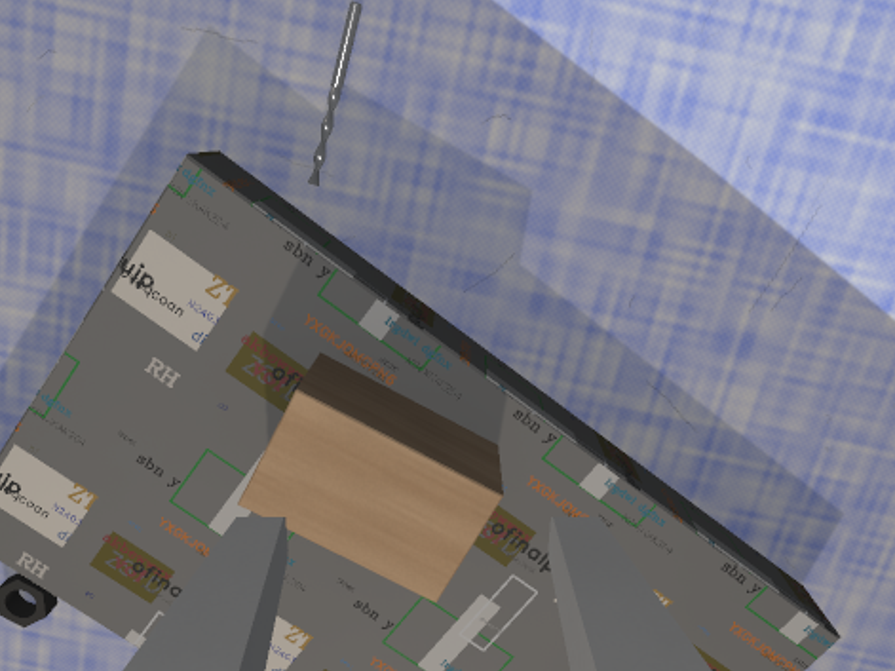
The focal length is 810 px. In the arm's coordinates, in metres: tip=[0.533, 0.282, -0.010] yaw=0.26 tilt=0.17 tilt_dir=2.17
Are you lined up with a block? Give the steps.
Block: pixel (377, 478)
Spot straight below the gripper: (433, 405)
Error right in the image ≈ -0.012 m
Error up in the image ≈ -0.007 m
Image right, in the arm's axes = (cos(yaw), sin(yaw)) = (cos(0.26), sin(0.26)) = (0.966, 0.257)
Image up, in the arm's axes = (-sin(yaw), cos(yaw)) = (-0.257, 0.966)
Move = error right × image right + error up × image up = -0.012 × (0.966, 0.257) + (-0.007) × (-0.257, 0.966) = (-0.010, -0.010) m
Goal = tip + move = (0.533, 0.282) + (-0.010, -0.010) = (0.523, 0.272) m
Length of the move = √((-0.010)² + (-0.010)²) = 0.014 m
Lined up (within 0.02 m)? 0.014 < 0.02, so yes
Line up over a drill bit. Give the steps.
Drill bit: pixel (337, 86)
Spot straight below the gripper: (433, 405)
Error right in the image ≈ -0.029 m
Error up in the image ≈ 0.082 m
Image right, in the arm's axes = (cos(yaw), sin(yaw)) = (cos(0.26), sin(0.26)) = (0.966, 0.257)
Image up, in the arm's axes = (-sin(yaw), cos(yaw)) = (-0.257, 0.966)
Move = error right × image right + error up × image up = -0.029 × (0.966, 0.257) + 0.082 × (-0.257, 0.966) = (-0.049, 0.072) m
Goal = tip + move = (0.533, 0.282) + (-0.049, 0.072) = (0.484, 0.354) m
Length of the move = √((-0.049)² + 0.072²) = 0.087 m
Already lined up (within 0.02 m)? 0.087 ≥ 0.02, so no
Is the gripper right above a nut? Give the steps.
Nut: pixel (21, 607)
Spot straight below the gripper: (433, 405)
Error right in the image ≈ -0.141 m
Error up in the image ≈ -0.085 m
Image right, in the arm's axes = (cos(yaw), sin(yaw)) = (cos(0.26), sin(0.26)) = (0.966, 0.257)
Image up, in the arm's axes = (-sin(yaw), cos(yaw)) = (-0.257, 0.966)
Move = error right × image right + error up × image up = -0.141 × (0.966, 0.257) + (-0.085) × (-0.257, 0.966) = (-0.114, -0.118) m
Goal = tip + move = (0.533, 0.282) + (-0.114, -0.118) = (0.419, 0.164) m
Length of the move = √((-0.114)² + (-0.118)²) = 0.164 m
Lined up (within 0.02 m)? 0.164 ≥ 0.02, so no
